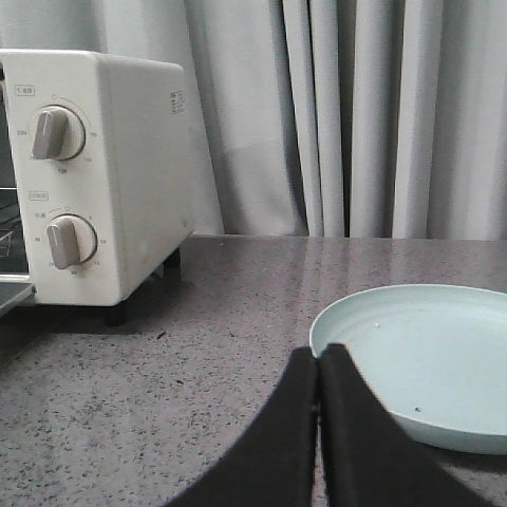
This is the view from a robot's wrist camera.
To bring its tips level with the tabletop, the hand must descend 11.9 centimeters.
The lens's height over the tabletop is 18.2 centimeters.
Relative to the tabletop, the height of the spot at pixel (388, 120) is 14.8 centimeters.
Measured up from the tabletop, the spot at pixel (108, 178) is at 12.2 centimeters.
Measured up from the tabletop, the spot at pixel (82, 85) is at 18.3 centimeters.
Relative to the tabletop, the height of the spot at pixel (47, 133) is 15.3 centimeters.
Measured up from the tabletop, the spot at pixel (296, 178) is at 7.1 centimeters.
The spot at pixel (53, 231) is 8.9 centimeters above the tabletop.
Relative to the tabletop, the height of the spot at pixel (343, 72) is 20.5 centimeters.
